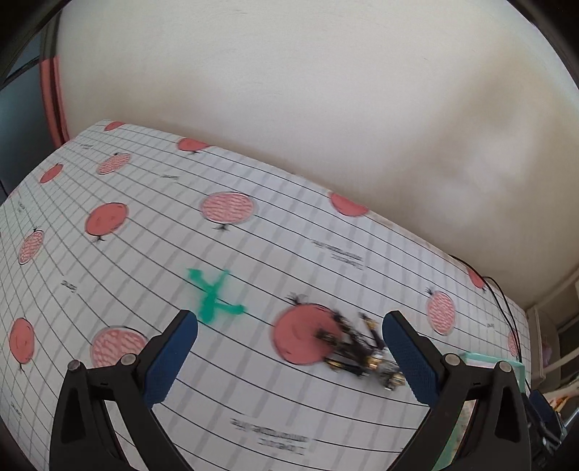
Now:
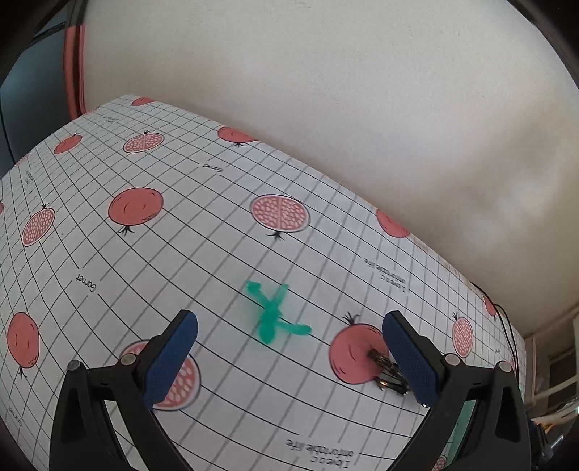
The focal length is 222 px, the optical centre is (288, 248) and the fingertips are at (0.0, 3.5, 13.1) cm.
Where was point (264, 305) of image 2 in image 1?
[205, 289]
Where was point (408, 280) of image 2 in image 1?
[366, 257]
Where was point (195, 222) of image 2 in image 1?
[153, 225]
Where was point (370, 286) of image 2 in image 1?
[318, 266]
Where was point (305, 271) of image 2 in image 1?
[247, 257]
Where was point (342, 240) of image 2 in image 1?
[289, 225]
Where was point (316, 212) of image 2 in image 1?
[263, 202]
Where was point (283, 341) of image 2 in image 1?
[223, 321]
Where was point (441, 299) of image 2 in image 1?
[410, 274]
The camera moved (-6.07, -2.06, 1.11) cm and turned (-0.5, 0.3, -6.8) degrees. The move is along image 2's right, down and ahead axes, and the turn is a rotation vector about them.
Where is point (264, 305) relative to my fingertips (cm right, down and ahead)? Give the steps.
Same point in image 1: (205, 289)
Lens distortion: too large to triangulate
Depth ≈ 18.6 cm
Right of the camera ≈ -2.1 cm
Down from the camera ≈ 4.9 cm
From the fingertips = (right, down, depth) - fingertips = (-2.1, 4.9, 18.6) - (0.0, 3.5, 13.1) = (-2.1, 1.4, 5.5) cm
Would closing now pinch that exact spot? no
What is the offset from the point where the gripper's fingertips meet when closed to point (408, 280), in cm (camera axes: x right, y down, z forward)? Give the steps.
Same point in image 1: (366, 257)
Lens distortion: too large to triangulate
Depth ≈ 25.4 cm
Right of the camera ≈ 15.5 cm
Down from the camera ≈ 4.2 cm
From the fingertips = (right, down, depth) - fingertips = (15.5, 4.2, 25.4) - (0.0, 3.5, 13.1) = (15.5, 0.7, 12.3) cm
Would closing now pinch that exact spot? no
